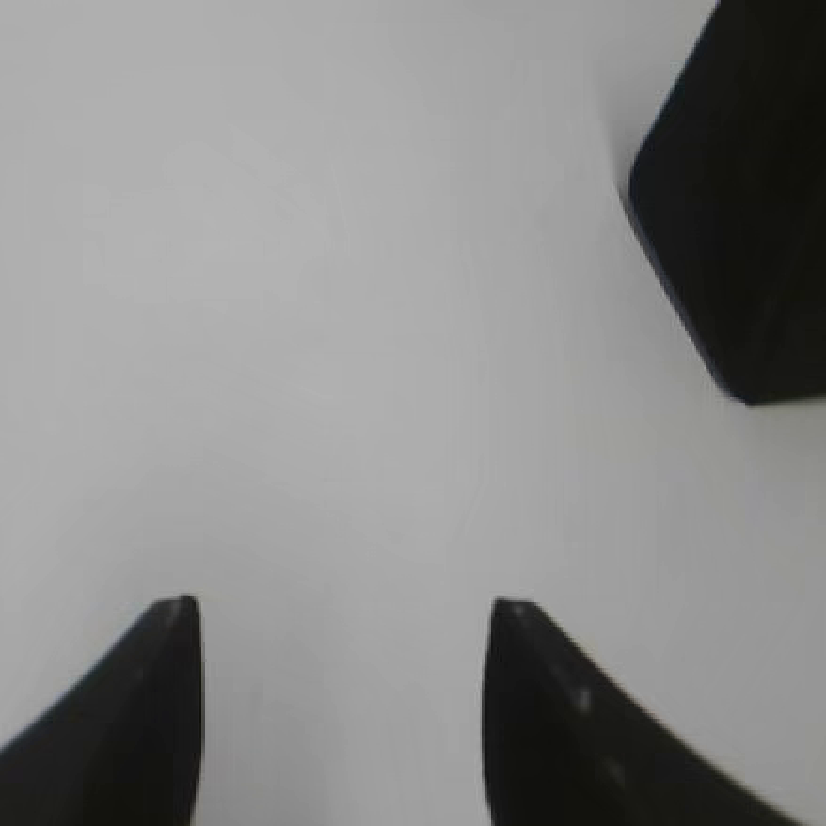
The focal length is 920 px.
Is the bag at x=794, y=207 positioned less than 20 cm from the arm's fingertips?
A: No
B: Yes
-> A
